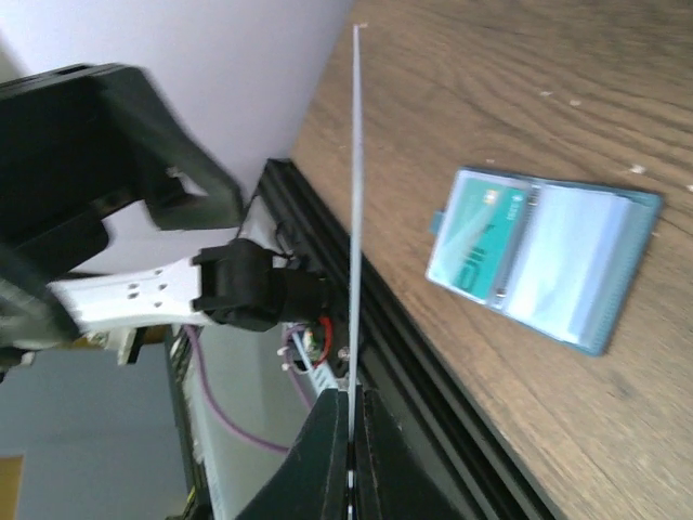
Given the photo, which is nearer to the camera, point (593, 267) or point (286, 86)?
point (593, 267)

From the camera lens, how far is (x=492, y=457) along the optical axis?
315 mm

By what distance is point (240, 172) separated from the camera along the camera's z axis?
0.717m

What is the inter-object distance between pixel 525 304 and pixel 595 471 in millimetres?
109

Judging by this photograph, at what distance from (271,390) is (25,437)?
325.6 cm

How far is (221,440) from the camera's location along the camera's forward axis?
0.720m

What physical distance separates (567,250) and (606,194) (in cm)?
4.1

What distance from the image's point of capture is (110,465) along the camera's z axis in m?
2.955

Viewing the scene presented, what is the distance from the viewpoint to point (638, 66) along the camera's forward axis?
0.265 m

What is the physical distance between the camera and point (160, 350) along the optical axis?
363.3 centimetres

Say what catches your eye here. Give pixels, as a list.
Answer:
- card (355, 217)

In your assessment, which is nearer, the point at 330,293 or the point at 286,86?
the point at 330,293

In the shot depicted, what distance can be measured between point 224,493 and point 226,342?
24.4 cm

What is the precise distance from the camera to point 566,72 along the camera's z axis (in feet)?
0.995

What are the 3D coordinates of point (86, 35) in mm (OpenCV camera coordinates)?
(-321, -279, 519)

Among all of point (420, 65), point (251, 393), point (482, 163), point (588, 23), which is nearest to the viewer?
point (588, 23)

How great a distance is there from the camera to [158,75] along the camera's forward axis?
1.893ft

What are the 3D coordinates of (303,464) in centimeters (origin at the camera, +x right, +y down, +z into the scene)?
(-0.6, 3.0, 6.1)
